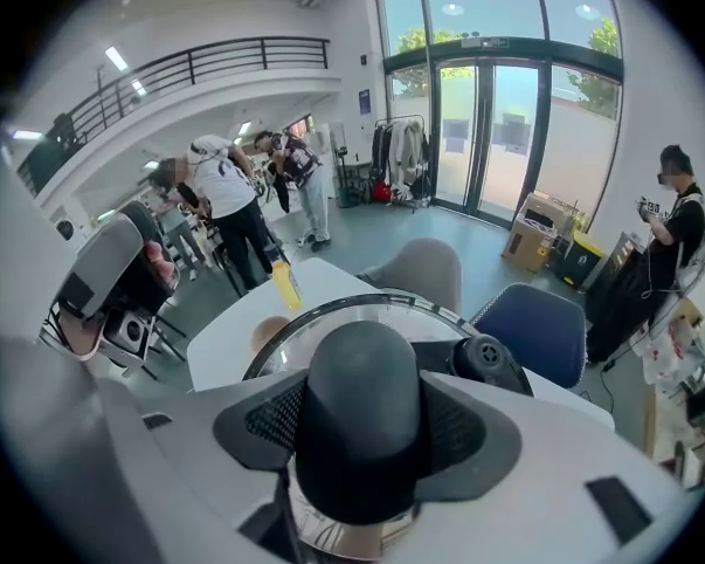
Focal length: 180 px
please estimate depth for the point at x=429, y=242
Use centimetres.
Approximately 82.1 cm.
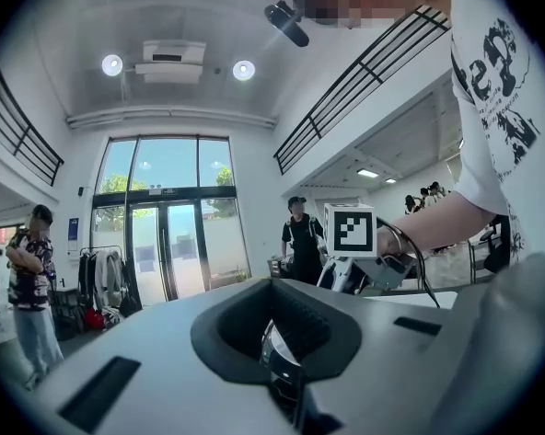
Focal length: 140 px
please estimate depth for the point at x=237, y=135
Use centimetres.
Approximately 452.3 cm.
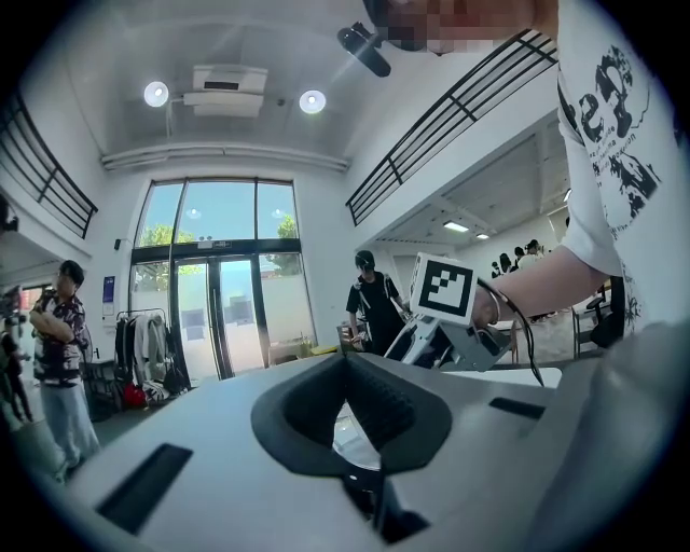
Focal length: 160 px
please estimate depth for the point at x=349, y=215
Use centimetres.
Approximately 491.5 cm.
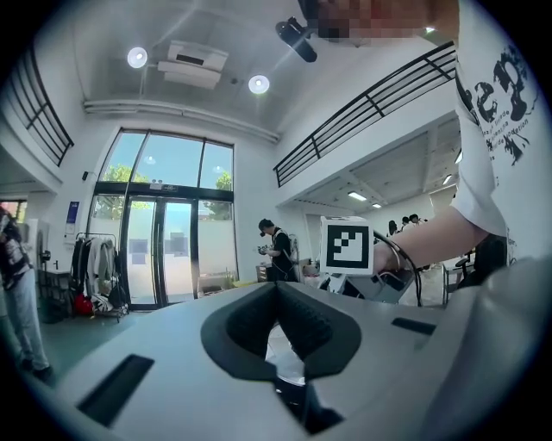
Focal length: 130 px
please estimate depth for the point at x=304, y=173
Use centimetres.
Approximately 370.1 cm.
